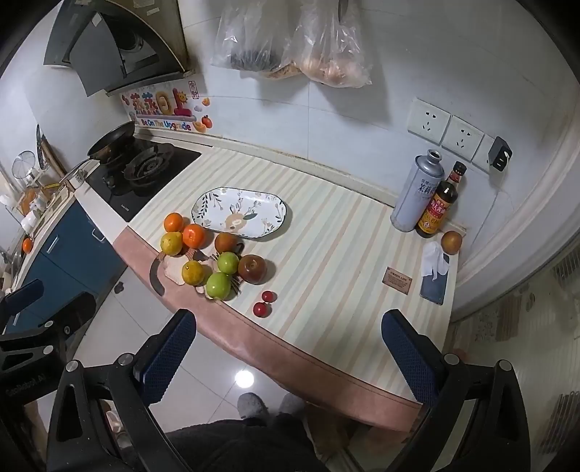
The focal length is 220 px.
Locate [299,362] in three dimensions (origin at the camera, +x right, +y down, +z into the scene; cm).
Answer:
(2.2, 23.7, 41.7)

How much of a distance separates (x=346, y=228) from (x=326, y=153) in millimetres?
236

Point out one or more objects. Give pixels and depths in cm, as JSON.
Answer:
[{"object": "yellow-green citrus", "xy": [171, 243], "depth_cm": 52.4}, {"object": "soy sauce bottle", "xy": [437, 207], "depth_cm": 47.4}, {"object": "dark red apple", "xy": [252, 269], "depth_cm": 48.0}, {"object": "round brown fruit", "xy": [451, 241], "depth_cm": 50.3}, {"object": "cat-shaped woven mat", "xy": [174, 271], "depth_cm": 53.9}, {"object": "striped counter mat", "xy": [326, 232], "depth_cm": 58.9}]

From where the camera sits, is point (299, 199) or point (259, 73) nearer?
point (259, 73)

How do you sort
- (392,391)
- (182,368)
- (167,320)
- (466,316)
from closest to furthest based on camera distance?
(392,391) < (466,316) < (182,368) < (167,320)

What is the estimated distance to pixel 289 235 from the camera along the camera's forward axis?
0.586 metres

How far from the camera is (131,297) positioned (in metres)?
1.302

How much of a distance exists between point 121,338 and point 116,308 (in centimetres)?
24.7

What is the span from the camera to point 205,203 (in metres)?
0.642

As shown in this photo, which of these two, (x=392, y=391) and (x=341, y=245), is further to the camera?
(x=341, y=245)

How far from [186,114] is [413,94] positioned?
0.859m

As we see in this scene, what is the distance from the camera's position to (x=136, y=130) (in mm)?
1052

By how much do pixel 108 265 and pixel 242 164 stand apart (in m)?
1.328

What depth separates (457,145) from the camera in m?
0.372

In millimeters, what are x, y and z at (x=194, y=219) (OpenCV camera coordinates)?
(-266, -80, 597)

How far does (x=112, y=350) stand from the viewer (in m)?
1.083

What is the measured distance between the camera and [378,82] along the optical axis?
0.374 metres

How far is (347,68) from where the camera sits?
31.8cm
